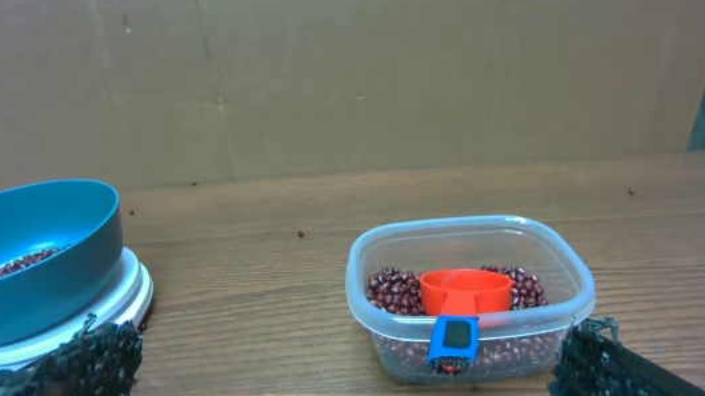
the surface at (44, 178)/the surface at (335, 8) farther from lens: The surface at (44, 178)
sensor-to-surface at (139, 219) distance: 0.556 m
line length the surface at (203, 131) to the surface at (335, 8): 0.246 m
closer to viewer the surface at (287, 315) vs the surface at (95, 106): The surface at (287, 315)
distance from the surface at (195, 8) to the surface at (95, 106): 0.199 m
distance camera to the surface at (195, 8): 0.534 m
